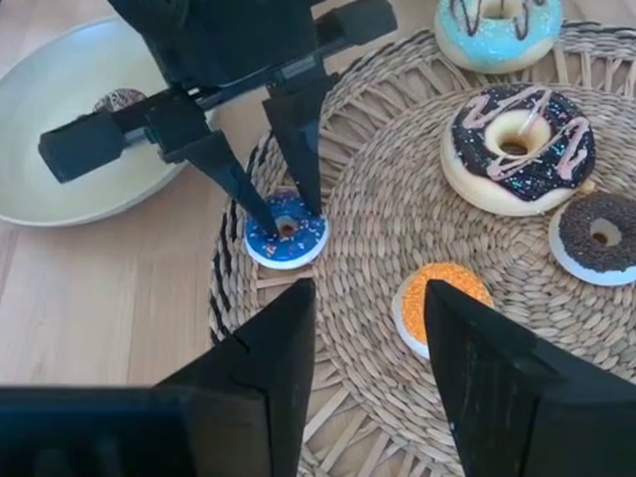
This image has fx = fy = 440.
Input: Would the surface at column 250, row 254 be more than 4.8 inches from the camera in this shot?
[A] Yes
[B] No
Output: A
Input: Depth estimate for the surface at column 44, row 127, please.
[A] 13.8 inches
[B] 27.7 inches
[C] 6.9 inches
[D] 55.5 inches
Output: A
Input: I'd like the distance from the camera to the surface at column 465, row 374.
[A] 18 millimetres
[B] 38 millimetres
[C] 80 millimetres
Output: C
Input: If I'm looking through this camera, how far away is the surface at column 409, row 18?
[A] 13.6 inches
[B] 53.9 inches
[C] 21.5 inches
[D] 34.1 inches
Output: A
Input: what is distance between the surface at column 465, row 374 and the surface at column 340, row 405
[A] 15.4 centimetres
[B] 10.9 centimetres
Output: A
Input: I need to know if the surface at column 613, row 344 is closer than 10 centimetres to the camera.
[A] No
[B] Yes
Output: A
